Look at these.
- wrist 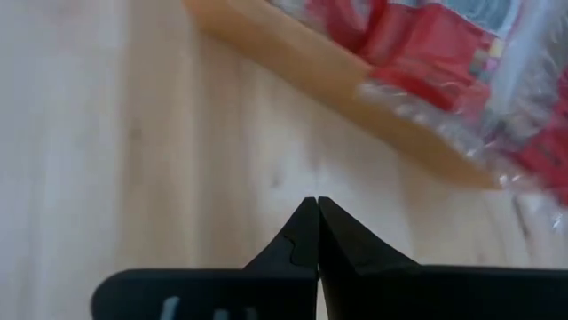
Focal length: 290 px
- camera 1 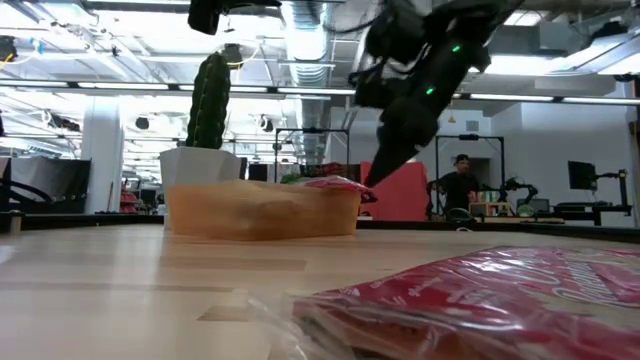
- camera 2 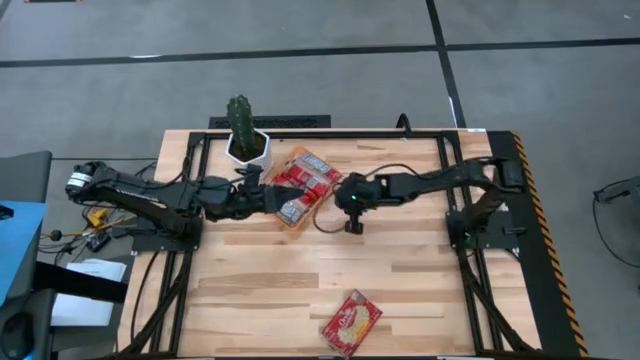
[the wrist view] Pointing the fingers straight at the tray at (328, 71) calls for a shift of 1.6 centimetres to the right and 4.5 centimetres up.
